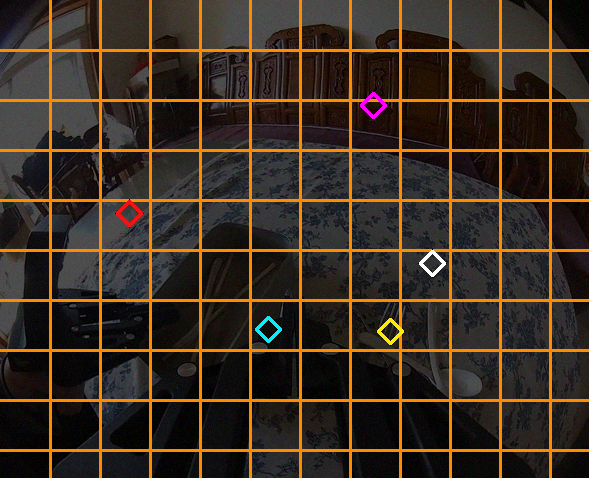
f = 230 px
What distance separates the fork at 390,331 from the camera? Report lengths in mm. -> About 225 millimeters.
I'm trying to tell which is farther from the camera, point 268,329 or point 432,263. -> Point 432,263.
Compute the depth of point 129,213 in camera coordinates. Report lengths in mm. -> About 479 millimeters.
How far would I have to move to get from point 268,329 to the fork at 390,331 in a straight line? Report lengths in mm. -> About 186 millimeters.
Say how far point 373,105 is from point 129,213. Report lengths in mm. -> About 1204 millimeters.
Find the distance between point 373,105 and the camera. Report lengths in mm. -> About 986 millimeters.
